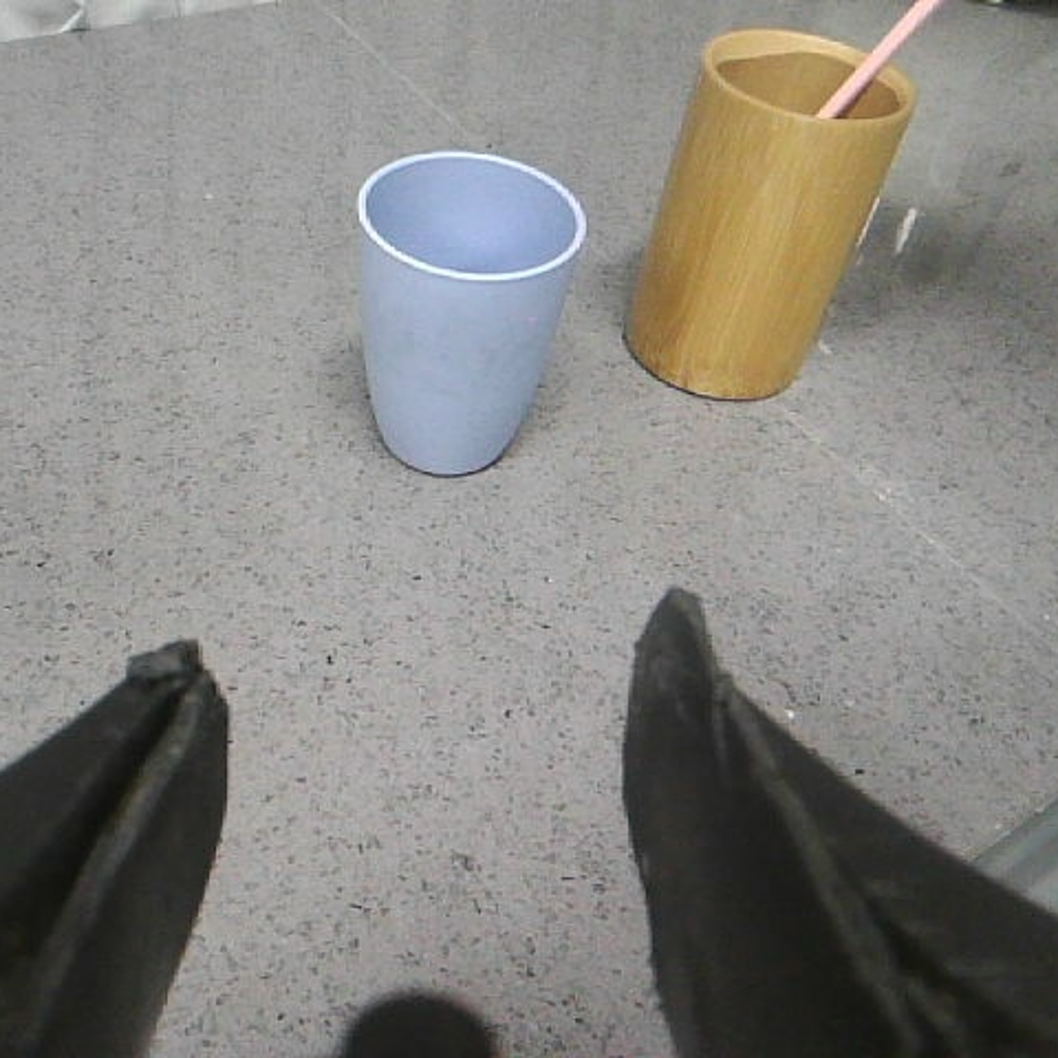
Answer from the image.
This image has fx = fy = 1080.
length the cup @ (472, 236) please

Maybe 118 millimetres.

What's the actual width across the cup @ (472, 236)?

The cup @ (472, 236): about 70 millimetres.

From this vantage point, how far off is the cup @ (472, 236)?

Close to 414 millimetres.

